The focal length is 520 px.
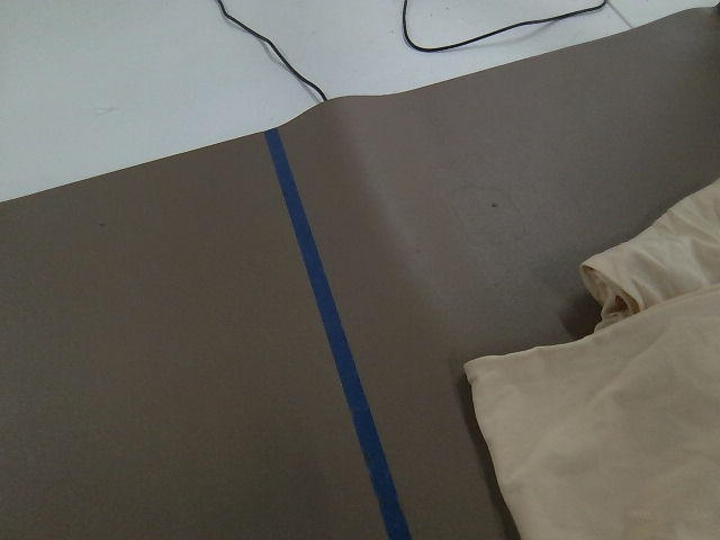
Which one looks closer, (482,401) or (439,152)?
(482,401)

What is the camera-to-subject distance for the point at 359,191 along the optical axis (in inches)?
13.47

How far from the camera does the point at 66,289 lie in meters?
0.32

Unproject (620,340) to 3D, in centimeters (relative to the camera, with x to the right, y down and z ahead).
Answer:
(13.5, 3.5, 27.2)

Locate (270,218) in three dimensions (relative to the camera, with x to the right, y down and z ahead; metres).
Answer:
(-0.058, -0.035, 0.337)

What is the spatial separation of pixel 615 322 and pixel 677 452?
69mm

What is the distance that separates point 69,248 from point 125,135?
9.08 inches

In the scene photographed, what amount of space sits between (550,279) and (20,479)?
11.94 inches

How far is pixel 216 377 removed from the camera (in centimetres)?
28.6

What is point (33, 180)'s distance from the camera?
501mm

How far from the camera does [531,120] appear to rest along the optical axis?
1.192ft

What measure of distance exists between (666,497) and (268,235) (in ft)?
0.83

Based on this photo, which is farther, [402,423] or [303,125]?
[303,125]

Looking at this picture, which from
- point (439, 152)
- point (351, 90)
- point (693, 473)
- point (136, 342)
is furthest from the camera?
point (351, 90)

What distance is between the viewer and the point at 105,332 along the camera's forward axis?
30.4 cm

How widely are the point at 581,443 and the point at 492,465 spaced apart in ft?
0.15

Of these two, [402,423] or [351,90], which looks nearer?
[402,423]

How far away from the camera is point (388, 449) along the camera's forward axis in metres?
0.26

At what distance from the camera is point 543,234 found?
0.32 m

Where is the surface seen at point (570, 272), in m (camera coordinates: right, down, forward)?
(0.122, 0.000, 0.305)

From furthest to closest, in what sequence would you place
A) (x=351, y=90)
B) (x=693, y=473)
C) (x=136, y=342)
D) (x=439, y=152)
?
(x=351, y=90) > (x=439, y=152) > (x=136, y=342) > (x=693, y=473)

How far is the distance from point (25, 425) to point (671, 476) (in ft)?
1.08

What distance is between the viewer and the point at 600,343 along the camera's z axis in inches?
10.80
